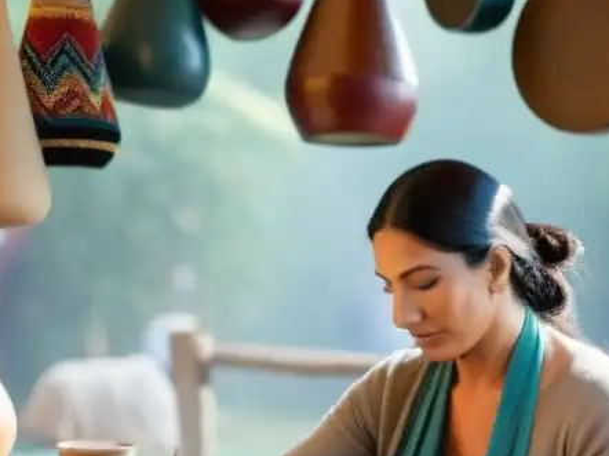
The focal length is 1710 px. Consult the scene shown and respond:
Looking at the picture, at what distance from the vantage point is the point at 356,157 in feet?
49.0

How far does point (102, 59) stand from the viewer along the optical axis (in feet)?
8.43

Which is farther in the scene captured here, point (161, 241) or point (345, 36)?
point (161, 241)

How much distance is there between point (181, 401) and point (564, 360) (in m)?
3.78

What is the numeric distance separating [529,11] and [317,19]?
0.40m

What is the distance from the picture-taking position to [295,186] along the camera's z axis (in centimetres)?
1489

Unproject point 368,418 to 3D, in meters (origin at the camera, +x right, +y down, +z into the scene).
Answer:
(0.10, 0.29, 2.62)

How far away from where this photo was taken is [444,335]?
2.35m

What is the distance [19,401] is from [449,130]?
4082 mm

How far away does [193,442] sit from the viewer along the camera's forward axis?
602 cm

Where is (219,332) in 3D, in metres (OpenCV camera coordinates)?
(-0.73, 0.90, 14.77)

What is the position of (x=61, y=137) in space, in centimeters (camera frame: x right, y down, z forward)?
(-35, -13, 251)

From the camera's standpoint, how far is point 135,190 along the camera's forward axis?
46.5ft

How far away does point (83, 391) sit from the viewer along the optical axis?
40.7ft

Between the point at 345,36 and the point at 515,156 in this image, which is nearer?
the point at 345,36

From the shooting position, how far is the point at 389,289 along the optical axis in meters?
2.40

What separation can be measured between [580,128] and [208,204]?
11.5m

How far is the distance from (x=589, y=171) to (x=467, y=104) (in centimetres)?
112

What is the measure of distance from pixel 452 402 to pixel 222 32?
1.14 metres

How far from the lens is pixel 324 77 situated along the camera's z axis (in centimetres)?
295
